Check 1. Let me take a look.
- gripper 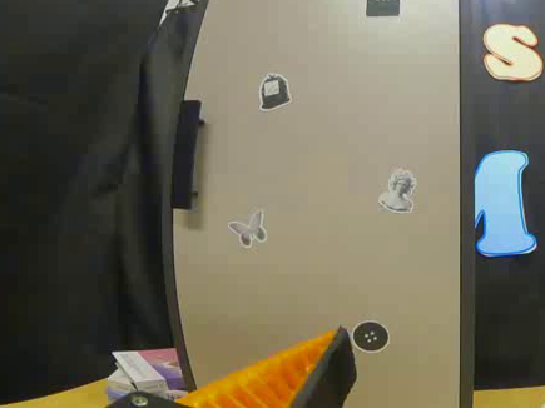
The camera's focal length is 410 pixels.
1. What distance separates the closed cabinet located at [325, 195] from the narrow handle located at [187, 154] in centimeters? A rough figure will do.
19
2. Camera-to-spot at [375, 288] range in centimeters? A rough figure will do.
43
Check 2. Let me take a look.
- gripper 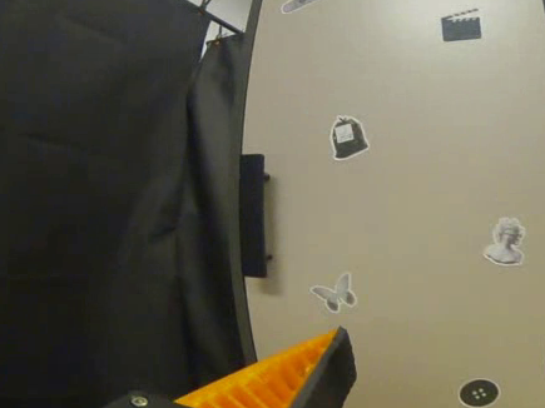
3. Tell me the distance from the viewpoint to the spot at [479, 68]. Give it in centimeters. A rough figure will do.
34
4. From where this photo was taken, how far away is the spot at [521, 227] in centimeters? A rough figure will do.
32
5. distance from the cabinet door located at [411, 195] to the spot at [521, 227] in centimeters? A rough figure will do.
12
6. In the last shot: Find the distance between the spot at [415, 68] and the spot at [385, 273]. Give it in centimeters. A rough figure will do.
25
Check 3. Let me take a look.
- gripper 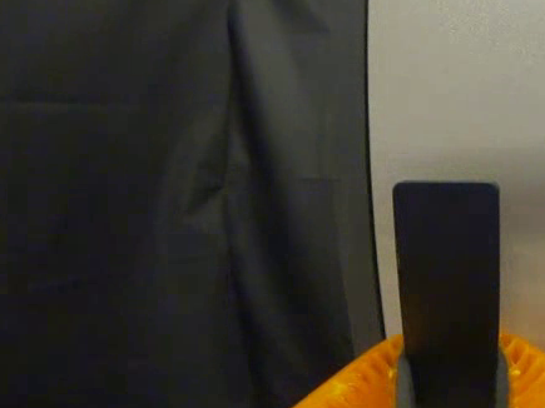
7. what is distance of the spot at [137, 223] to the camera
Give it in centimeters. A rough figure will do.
88
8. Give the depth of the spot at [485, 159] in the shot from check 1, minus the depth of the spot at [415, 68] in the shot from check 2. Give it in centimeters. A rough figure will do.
60
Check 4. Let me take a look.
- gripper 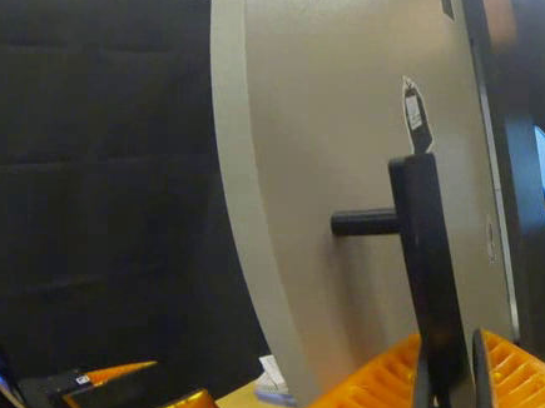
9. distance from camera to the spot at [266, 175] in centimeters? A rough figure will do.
11
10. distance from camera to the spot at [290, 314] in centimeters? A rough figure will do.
11
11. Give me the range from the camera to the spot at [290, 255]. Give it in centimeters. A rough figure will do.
12
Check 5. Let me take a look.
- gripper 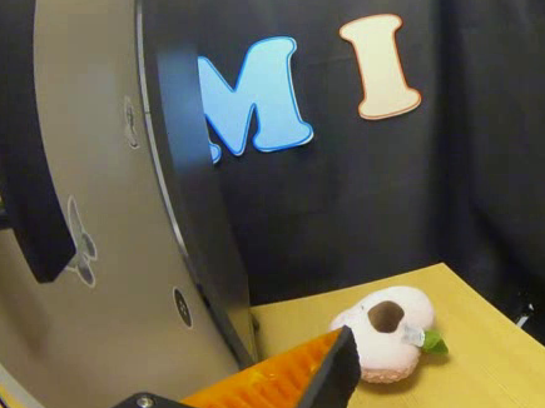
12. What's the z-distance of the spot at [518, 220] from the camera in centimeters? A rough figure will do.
80
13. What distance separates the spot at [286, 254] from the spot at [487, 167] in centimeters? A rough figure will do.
55
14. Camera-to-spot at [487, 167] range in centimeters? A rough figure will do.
85
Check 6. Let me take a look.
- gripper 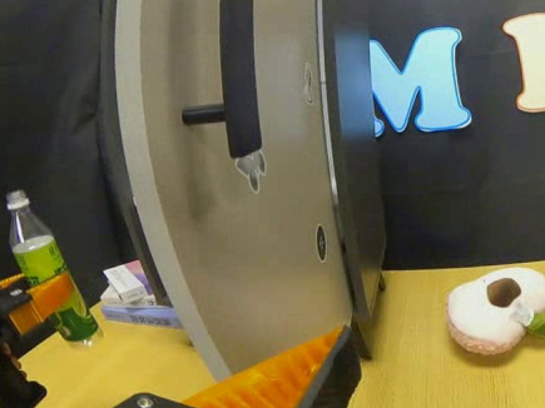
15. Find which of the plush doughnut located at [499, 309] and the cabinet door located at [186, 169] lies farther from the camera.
plush doughnut
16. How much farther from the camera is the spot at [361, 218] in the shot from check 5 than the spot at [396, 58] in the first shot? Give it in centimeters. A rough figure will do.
51
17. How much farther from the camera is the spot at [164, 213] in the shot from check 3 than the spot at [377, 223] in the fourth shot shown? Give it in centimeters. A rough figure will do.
79
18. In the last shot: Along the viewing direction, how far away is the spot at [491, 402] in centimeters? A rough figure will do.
46
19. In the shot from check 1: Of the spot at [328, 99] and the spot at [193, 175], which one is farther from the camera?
spot at [193, 175]
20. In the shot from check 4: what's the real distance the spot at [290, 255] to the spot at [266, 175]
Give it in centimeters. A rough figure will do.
3
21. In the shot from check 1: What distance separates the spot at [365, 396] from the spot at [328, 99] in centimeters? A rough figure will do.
42
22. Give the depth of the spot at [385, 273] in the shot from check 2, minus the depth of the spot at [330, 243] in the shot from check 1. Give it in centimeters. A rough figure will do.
-6
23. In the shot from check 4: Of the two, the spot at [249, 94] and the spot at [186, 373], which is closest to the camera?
spot at [249, 94]
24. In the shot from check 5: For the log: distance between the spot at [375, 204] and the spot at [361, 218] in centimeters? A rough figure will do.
5
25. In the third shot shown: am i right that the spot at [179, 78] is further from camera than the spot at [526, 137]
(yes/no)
Yes
